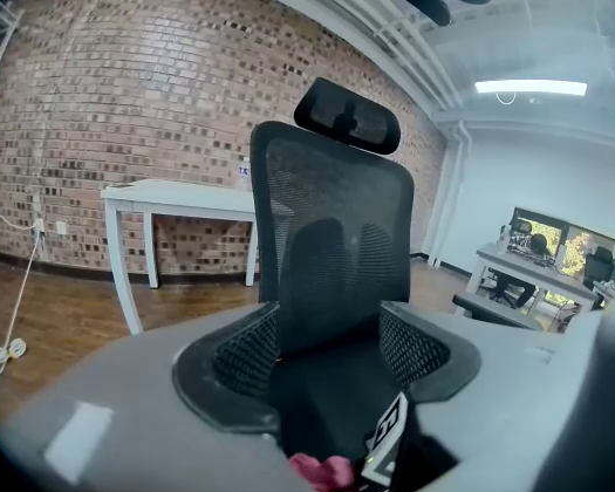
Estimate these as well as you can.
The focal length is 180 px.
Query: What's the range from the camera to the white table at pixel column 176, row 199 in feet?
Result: 2.0 ft
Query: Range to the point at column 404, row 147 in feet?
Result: 6.0 ft
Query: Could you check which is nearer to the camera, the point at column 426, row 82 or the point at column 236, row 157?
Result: the point at column 236, row 157
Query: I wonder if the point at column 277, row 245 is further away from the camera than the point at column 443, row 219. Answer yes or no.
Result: no
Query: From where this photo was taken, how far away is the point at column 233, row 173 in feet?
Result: 3.7 ft
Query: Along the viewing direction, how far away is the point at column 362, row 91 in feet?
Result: 4.2 ft
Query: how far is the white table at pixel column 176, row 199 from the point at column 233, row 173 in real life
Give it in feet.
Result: 2.0 ft
